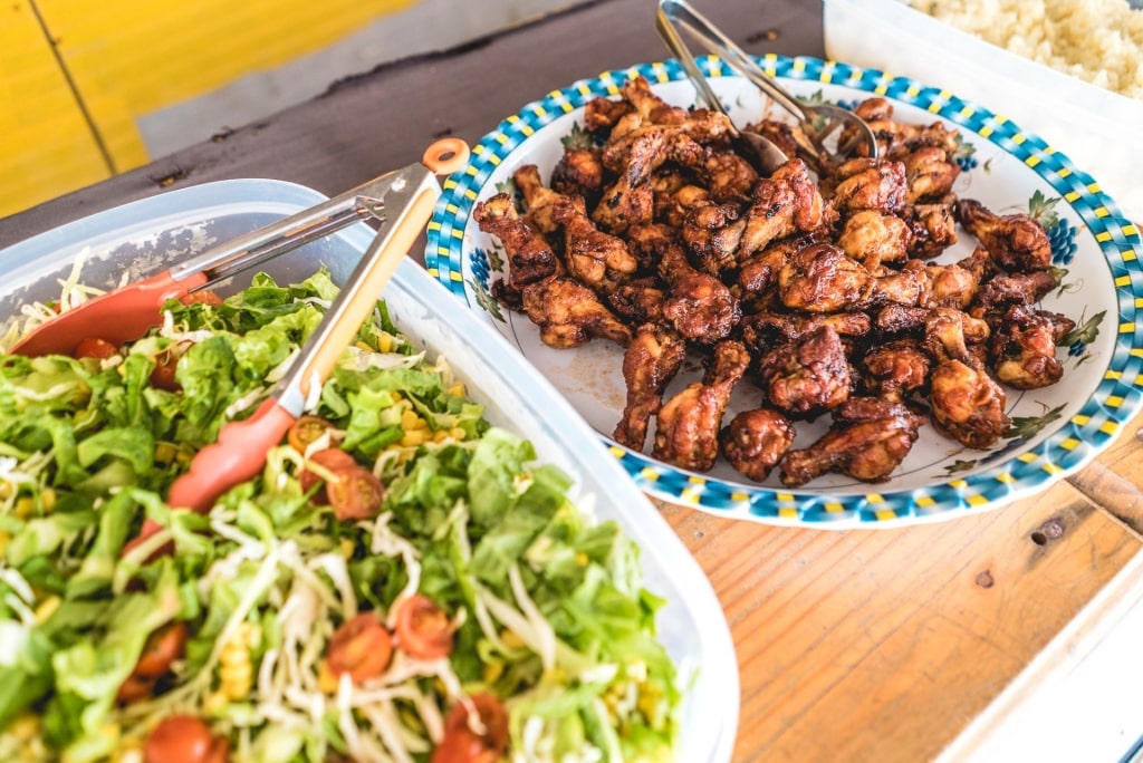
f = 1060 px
Input: I want to know how far the halved cherry tomato at pixel (361, 648) is from the camera.
[A] 28.2 centimeters [B] 59.1 centimeters [C] 19.4 centimeters [D] 40.8 centimeters
Output: D
Input: dist the tongs with orange handle at pixel (198, 274) to the metal tong arm at pixel (365, 279)?
[A] 23.4 centimeters [B] 102.9 centimeters [C] 11.2 centimeters [D] 49.1 centimeters
Output: C
Input: From the camera, how far is the tongs with orange handle at pixel (198, 274)?
[A] 91.4 centimeters [B] 31.1 centimeters [C] 18.2 centimeters [D] 53.3 centimeters
Output: D
Input: Camera-wise, the metal tong arm at pixel (365, 279) or the surface at (794, 206), which is closer?
[A] the metal tong arm at pixel (365, 279) [B] the surface at (794, 206)
Output: A
Input: How far does the surface at (645, 282) lie from the point of view of this shot?
[A] 13.9 centimeters [B] 29.7 centimeters [C] 137.0 centimeters [D] 63.8 centimeters
Output: D
Input: The surface at (1094, 252) — depth?
[A] 292.8 centimeters [B] 629.5 centimeters [C] 136.2 centimeters [D] 63.4 centimeters
Output: D
Input: does the camera sit more than 29 centimeters from the surface at (464, 384)
[A] Yes [B] No
Output: A
